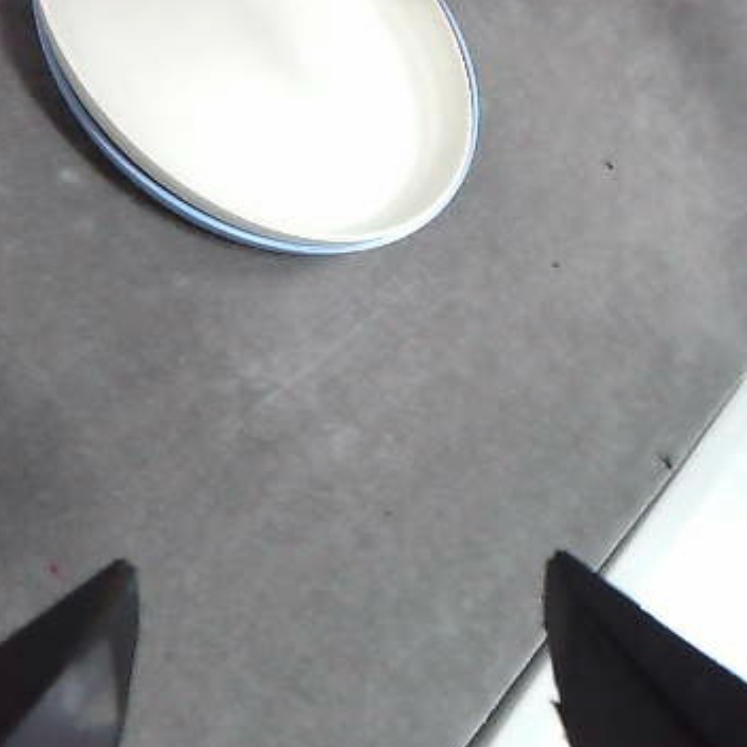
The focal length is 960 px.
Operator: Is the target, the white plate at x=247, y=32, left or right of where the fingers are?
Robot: left
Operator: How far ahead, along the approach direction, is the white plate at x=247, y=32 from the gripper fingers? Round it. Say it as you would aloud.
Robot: thirty-five centimetres
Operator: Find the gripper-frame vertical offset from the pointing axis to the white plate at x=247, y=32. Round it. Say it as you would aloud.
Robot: up: five centimetres
